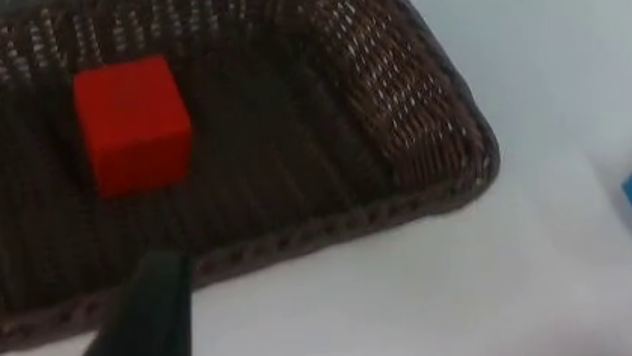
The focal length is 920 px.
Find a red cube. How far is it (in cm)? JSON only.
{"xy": [133, 118], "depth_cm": 45.6}
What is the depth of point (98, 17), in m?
0.514
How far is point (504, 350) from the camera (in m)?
0.473
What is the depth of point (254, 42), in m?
0.559
